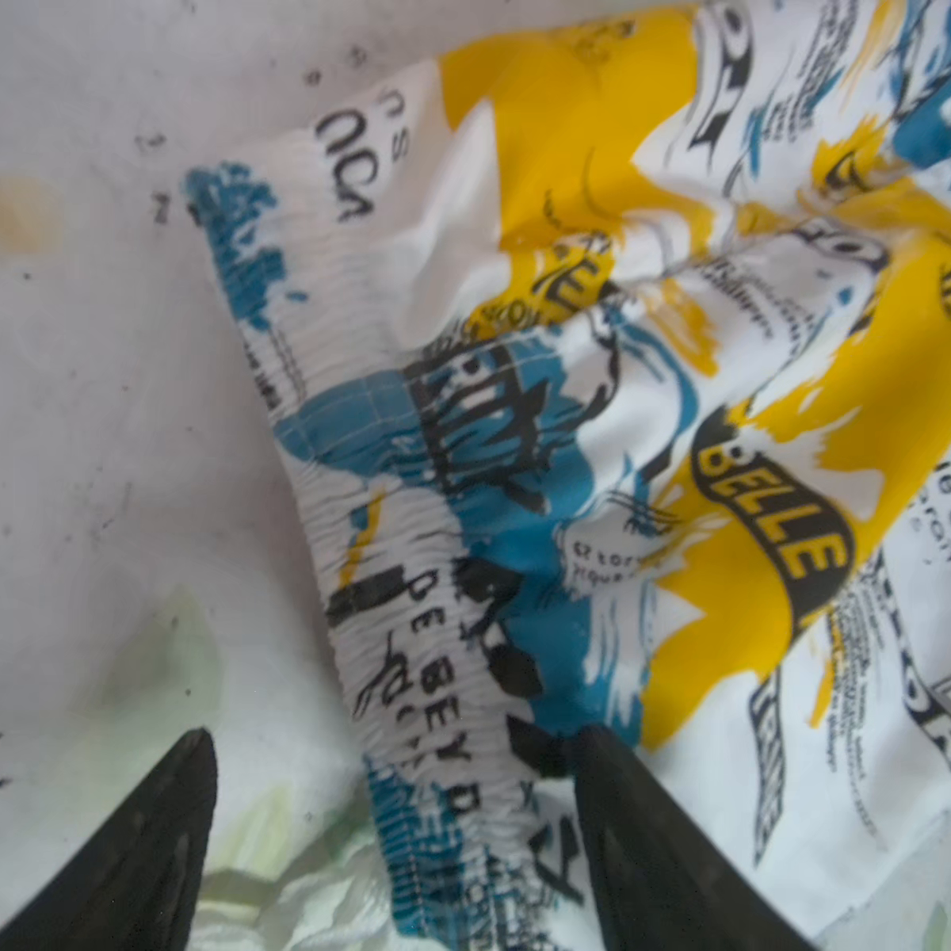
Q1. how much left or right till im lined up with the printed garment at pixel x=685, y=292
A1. 5.9 cm right.

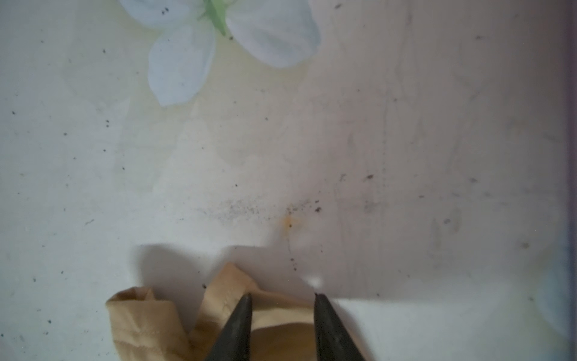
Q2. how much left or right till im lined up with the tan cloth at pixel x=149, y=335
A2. 6.8 cm left.

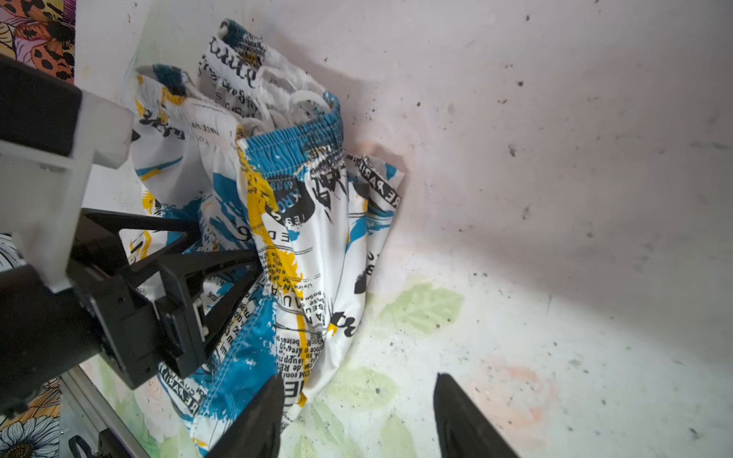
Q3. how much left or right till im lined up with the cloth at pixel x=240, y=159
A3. 6.5 cm left.

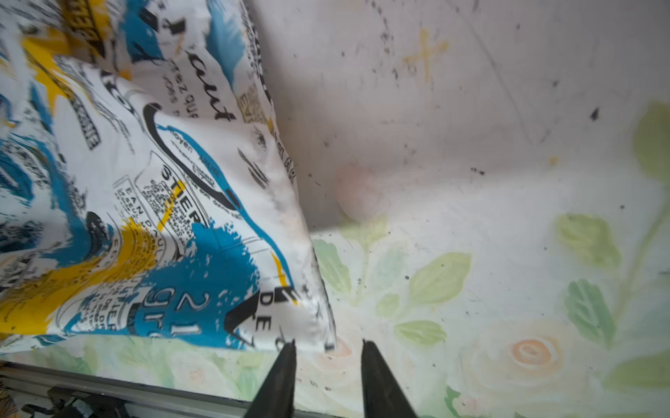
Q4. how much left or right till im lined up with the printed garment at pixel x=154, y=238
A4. 13.2 cm left.

